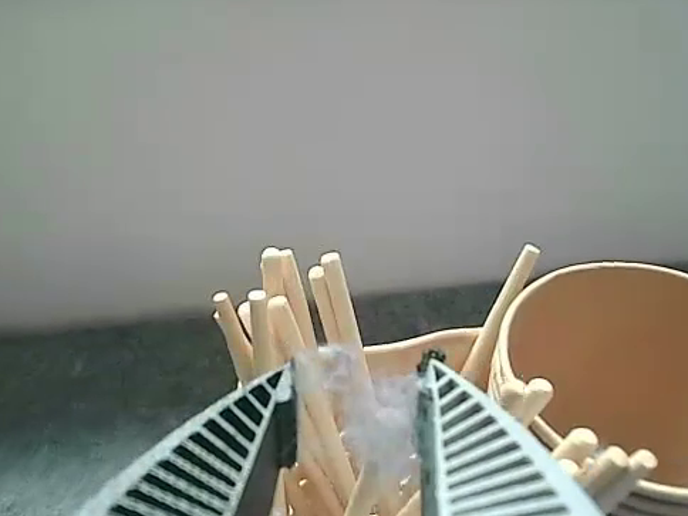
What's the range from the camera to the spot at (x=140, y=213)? Somewhere near 14.7 inches.
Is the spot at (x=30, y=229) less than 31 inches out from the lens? yes
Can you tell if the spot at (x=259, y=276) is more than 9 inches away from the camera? yes
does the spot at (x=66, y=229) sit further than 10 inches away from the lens yes
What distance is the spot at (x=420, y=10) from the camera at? Around 13.0 inches.
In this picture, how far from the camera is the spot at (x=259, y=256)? The spot at (x=259, y=256) sits about 16.1 inches away.
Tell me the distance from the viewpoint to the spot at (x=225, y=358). The depth is 15.6 inches.
